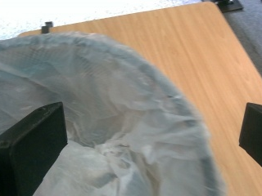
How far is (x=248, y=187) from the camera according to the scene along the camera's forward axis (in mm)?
354

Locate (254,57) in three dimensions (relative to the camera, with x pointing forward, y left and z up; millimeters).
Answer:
(1236, -882, 290)

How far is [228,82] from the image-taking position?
44.8cm

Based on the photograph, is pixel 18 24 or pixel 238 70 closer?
pixel 238 70

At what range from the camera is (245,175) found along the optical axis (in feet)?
1.191

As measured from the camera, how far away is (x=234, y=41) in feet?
1.641

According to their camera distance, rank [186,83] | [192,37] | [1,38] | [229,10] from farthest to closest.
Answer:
1. [229,10]
2. [1,38]
3. [192,37]
4. [186,83]

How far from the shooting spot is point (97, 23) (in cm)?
51.4

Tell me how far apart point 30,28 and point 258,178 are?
4.775 ft

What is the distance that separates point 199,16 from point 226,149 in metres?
0.395

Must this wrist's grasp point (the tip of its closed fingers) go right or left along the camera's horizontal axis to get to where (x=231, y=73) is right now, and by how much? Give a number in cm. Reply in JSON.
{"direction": "right", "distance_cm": 25.2}

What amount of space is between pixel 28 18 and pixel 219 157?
1.460m

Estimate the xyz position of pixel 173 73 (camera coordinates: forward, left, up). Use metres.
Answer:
(0.454, -0.111, 0.064)

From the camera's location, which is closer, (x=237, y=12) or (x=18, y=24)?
(x=18, y=24)

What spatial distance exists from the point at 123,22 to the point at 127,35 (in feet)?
0.162

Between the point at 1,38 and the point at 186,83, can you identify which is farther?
the point at 1,38

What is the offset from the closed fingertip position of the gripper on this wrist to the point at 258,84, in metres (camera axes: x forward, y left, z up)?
(0.337, -0.318, 0.041)

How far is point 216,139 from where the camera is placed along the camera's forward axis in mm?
390

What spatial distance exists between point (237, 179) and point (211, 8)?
0.493 meters

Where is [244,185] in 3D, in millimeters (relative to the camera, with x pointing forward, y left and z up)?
(355, -233, -181)

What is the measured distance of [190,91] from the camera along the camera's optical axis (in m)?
0.434

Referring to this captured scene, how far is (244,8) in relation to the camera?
142.4 cm

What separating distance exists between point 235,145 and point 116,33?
41.3cm

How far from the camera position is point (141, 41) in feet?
1.613

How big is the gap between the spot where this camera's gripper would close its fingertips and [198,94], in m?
0.356

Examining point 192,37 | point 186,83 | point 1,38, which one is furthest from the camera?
point 1,38
